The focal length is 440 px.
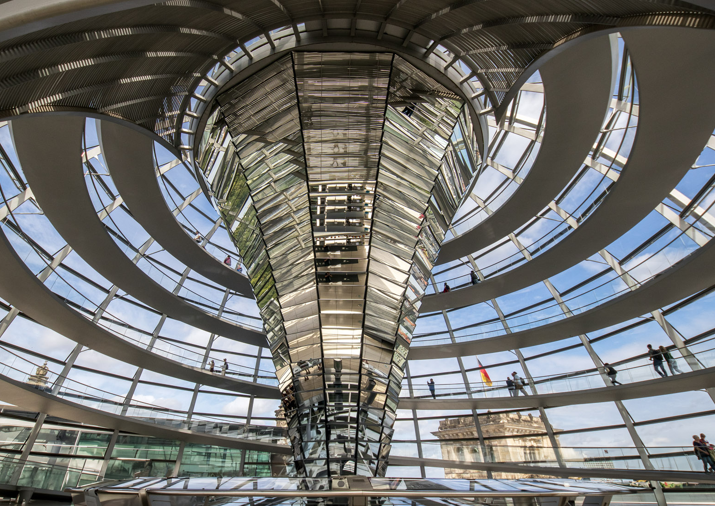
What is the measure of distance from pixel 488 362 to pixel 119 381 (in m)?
22.5

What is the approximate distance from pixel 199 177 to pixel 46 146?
436 centimetres

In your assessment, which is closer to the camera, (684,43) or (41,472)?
(684,43)

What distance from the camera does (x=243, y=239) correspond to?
1436 cm

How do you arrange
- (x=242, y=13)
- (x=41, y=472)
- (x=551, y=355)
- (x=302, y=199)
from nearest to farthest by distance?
(x=242, y=13) → (x=302, y=199) → (x=41, y=472) → (x=551, y=355)

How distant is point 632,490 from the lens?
7.78m

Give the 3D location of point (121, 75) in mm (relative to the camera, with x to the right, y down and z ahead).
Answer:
(-4881, -3655, 9011)

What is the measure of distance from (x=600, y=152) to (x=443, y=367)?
17.1 metres

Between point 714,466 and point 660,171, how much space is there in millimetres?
10187

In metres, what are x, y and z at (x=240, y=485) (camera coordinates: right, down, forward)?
(-1.86, 3.70, 6.85)

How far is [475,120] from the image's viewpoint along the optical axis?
13.2 meters

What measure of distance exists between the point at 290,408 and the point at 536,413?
16.9 meters

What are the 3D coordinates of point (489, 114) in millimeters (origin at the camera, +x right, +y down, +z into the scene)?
(3789, -3965, 13065)

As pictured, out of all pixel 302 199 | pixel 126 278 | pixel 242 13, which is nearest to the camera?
pixel 242 13

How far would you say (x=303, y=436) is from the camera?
1429 cm

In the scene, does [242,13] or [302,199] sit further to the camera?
[302,199]

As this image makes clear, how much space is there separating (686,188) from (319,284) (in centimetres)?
1463

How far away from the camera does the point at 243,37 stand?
9.81 m

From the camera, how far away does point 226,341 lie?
98.5 ft

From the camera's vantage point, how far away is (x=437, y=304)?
25.6 m

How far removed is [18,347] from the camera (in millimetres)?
19932

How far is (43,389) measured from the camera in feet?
58.1

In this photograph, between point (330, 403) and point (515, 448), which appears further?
point (515, 448)
